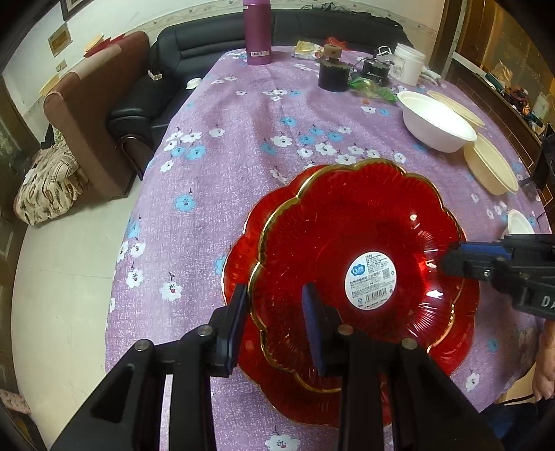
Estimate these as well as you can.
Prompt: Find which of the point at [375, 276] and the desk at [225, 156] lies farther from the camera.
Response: The desk at [225, 156]

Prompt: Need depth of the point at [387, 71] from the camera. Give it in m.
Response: ~0.319 metres

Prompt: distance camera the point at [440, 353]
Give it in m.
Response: ~0.104 metres

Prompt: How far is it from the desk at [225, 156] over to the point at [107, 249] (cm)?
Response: ~125.6 centimetres

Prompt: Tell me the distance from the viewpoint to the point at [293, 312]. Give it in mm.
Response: ~126 millimetres

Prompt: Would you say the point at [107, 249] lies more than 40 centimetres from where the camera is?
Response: Yes

